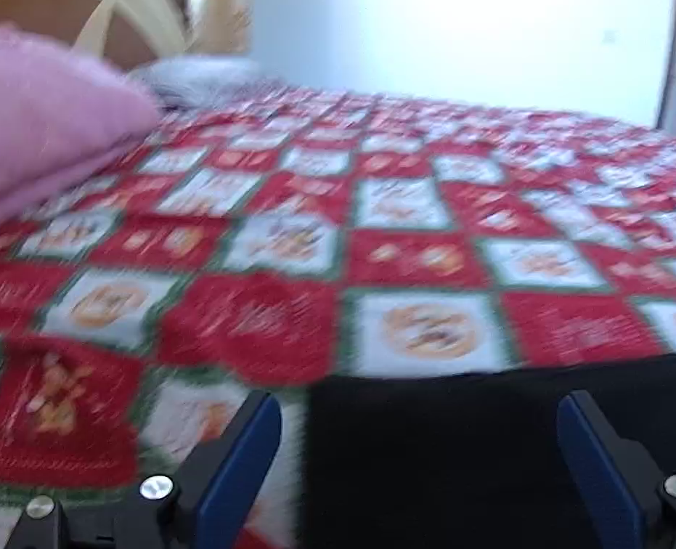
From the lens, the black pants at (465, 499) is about 129 mm away.
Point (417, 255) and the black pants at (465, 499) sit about 200 mm from each other.
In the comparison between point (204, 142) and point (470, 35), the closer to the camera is point (204, 142).
